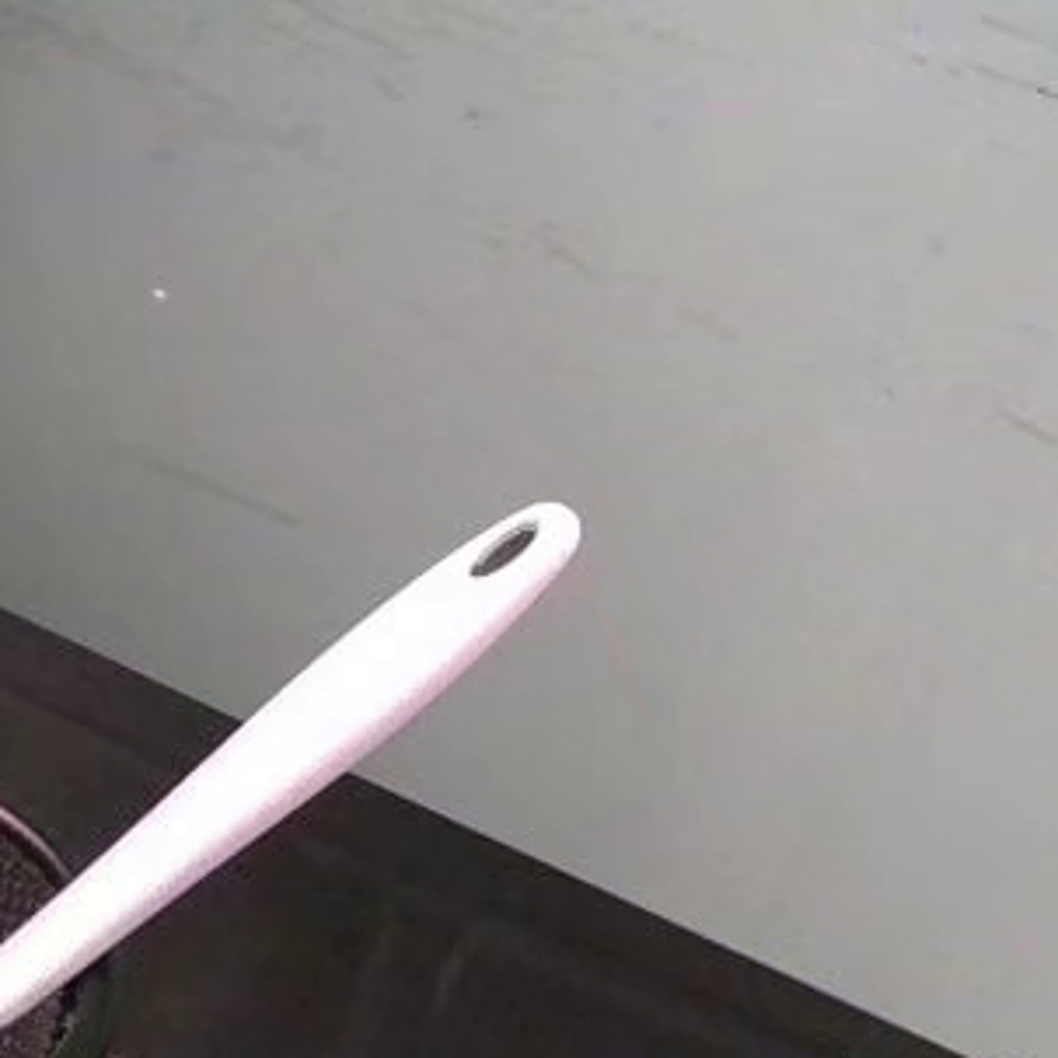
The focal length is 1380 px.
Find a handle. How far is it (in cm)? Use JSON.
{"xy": [403, 658], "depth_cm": 16.3}
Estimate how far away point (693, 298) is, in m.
0.654
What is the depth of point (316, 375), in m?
0.724
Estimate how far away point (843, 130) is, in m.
0.610
